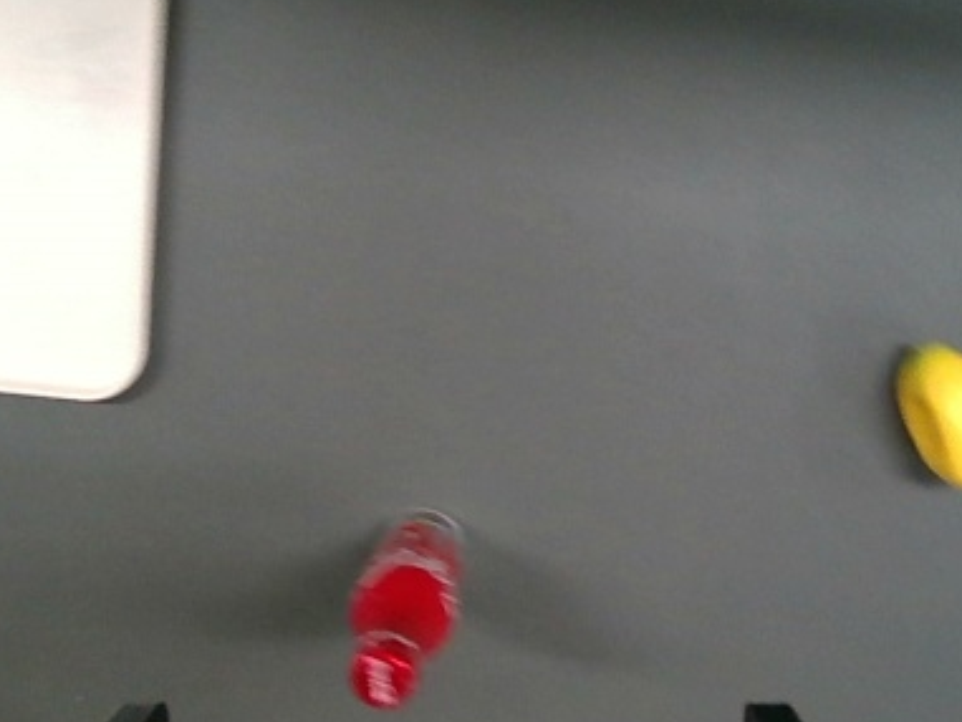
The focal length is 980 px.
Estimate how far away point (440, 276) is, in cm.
58.3
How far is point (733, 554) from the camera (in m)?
0.61
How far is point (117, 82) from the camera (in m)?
0.56
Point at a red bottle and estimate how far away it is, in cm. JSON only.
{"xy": [407, 591], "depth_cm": 48.1}
